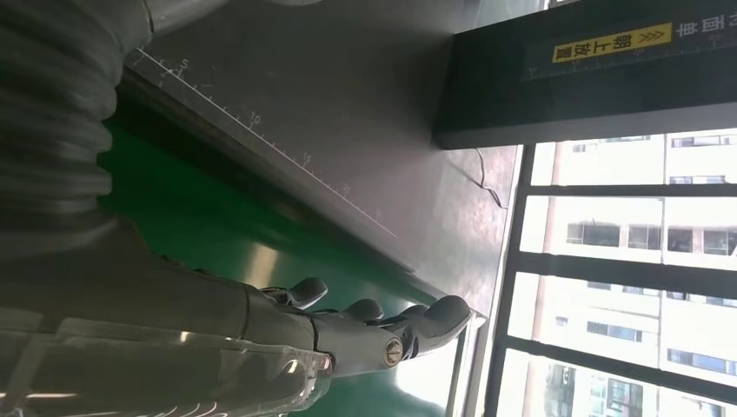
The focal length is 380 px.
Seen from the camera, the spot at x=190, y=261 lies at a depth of 11 in.
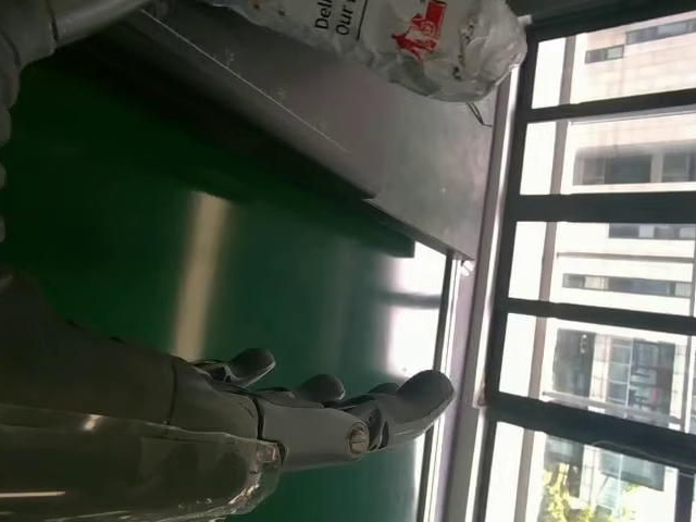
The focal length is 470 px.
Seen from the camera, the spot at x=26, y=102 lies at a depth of 10 in.
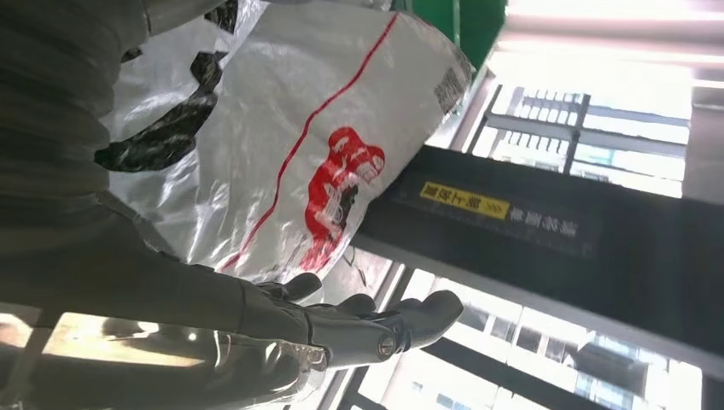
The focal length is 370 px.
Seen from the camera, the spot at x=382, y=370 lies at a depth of 104 in.
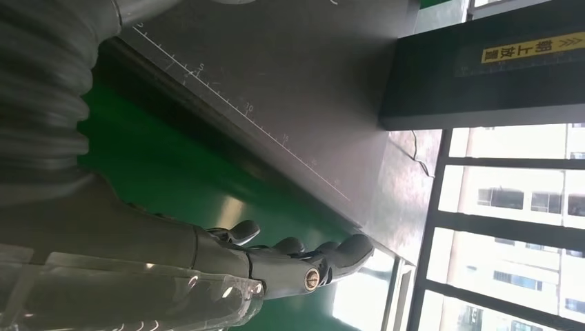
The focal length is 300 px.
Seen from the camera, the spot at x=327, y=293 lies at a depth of 19 in.
